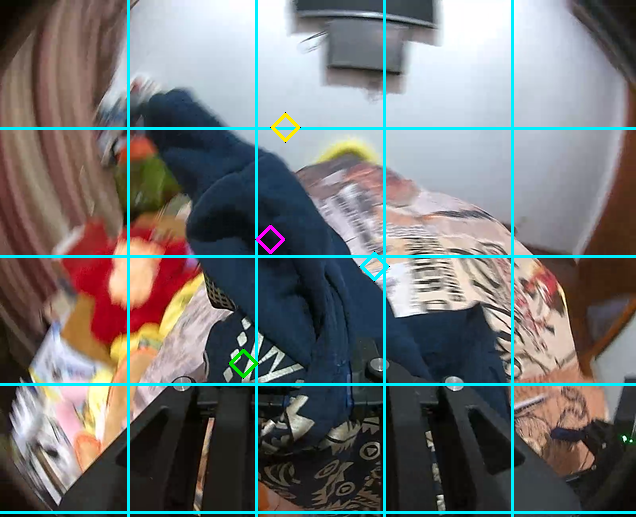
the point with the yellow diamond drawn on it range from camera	127.9cm.
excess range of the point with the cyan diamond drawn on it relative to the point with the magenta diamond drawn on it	33.0cm.
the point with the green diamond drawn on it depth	7.3cm.
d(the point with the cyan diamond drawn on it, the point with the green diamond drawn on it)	36.6cm.
